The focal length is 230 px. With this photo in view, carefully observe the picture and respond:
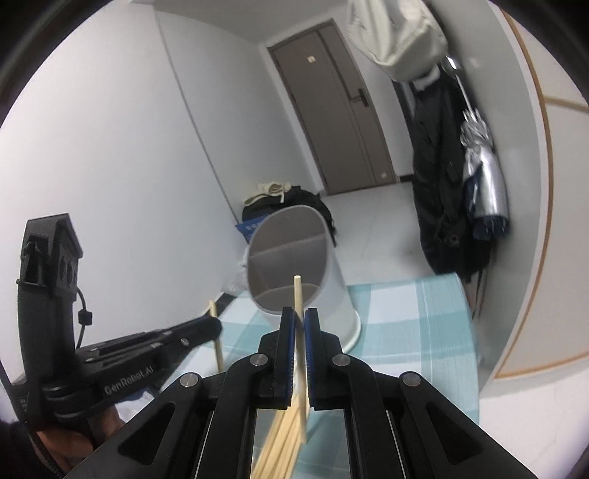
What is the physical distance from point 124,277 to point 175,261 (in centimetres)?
30.0

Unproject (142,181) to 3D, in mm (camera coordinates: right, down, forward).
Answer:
(-795, -374, 890)

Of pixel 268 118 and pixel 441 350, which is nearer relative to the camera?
pixel 441 350

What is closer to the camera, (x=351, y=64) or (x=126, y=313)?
(x=126, y=313)

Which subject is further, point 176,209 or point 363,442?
point 176,209

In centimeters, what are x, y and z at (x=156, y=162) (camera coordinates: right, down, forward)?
(-76.8, -49.5, 94.9)

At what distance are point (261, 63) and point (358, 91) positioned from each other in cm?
110.6

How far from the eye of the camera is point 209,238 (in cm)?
125.6

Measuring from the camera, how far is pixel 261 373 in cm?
7.2

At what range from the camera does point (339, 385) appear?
0.227ft

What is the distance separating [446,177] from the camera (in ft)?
1.120

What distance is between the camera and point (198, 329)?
148 millimetres

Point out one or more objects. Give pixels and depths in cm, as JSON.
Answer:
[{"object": "utensil holder", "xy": [294, 258], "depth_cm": 26.8}]

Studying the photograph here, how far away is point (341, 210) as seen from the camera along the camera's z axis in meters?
2.069

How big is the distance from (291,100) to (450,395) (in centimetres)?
270.9

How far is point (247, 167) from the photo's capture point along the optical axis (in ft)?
5.235

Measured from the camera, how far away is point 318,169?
2.517 metres

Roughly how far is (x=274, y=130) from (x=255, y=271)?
6.816 ft
